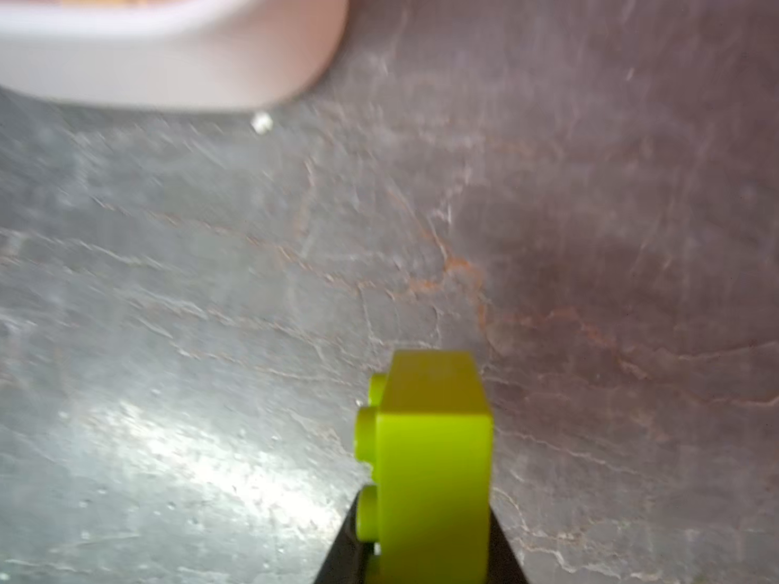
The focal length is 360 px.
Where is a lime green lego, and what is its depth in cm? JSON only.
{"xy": [423, 427], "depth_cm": 6.2}
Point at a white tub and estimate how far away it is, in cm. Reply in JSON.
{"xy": [180, 54], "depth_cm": 9.0}
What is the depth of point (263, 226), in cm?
14.3
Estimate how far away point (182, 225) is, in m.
0.14
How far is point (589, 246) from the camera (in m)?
0.15
